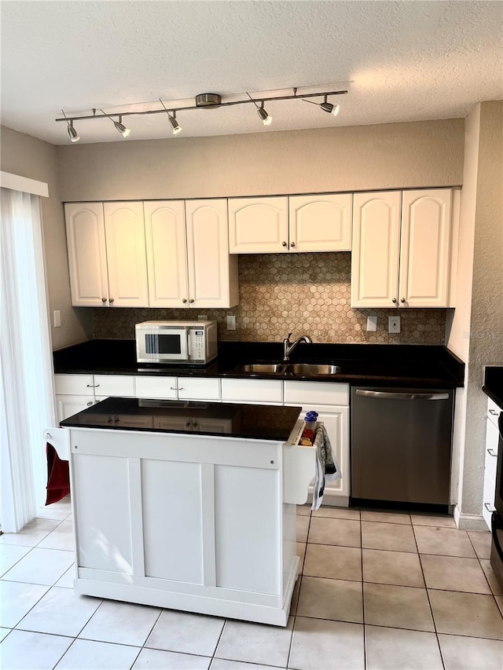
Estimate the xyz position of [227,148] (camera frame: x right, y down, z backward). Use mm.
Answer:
(-170, -1330, -3434)

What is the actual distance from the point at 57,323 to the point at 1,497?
1277 mm

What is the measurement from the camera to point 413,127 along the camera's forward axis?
10.3 feet

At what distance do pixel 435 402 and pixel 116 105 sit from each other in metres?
2.63

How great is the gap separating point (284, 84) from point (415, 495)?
261cm

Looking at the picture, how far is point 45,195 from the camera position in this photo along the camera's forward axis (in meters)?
3.29

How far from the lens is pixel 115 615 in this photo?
227 centimetres

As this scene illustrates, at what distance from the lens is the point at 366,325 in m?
3.72

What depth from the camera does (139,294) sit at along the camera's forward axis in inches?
147

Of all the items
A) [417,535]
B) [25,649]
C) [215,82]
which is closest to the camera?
[25,649]

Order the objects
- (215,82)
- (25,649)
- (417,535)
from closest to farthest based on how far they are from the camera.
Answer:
(25,649), (215,82), (417,535)

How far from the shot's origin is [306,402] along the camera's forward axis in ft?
10.7

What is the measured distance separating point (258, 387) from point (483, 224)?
1.73 metres

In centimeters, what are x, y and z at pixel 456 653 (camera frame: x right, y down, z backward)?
(86, 134, -203)

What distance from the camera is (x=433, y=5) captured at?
5.82ft

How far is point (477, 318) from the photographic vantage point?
2887 mm

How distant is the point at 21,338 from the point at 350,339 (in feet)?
7.74

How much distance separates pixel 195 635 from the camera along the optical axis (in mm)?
2135

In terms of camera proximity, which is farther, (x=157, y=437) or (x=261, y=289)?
(x=261, y=289)

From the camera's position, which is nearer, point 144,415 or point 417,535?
point 144,415

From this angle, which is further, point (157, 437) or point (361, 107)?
point (361, 107)

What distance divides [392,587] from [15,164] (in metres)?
3.42

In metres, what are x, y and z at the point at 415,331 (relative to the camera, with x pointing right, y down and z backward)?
(1.23, -0.02, -3.63)
